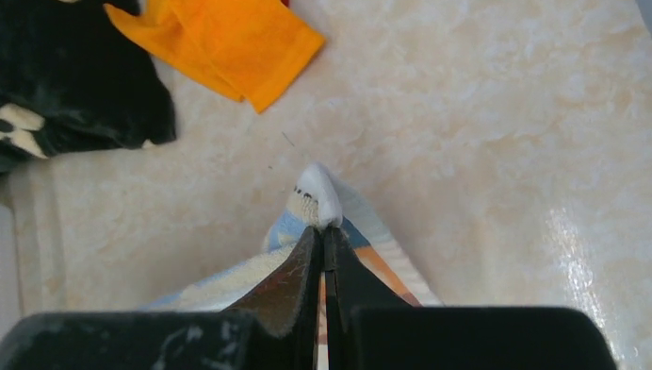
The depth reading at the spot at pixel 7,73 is 460 mm.
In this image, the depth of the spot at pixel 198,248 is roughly 507 mm.
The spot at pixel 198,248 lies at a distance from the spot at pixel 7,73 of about 290 mm.
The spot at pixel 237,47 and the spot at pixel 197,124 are 114 mm apart.
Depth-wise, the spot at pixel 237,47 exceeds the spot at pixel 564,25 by 104 mm.
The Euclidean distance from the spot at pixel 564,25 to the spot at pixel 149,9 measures 524 mm.
